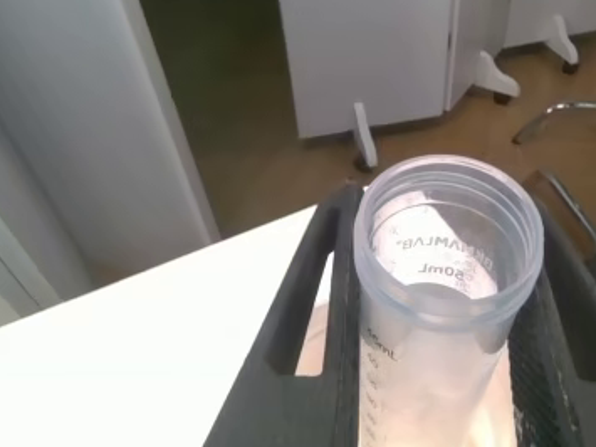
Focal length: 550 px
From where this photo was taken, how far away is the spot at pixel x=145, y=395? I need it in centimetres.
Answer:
24.3 centimetres.
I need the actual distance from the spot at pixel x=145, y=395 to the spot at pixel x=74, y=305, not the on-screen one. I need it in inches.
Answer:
2.6 inches.
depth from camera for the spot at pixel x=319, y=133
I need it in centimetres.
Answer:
142.9 centimetres.
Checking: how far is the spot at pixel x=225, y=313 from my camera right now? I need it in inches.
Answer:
10.5 inches.
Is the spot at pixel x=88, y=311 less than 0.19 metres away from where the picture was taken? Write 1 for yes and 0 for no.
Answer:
0
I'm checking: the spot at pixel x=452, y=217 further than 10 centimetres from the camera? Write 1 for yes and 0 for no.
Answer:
1
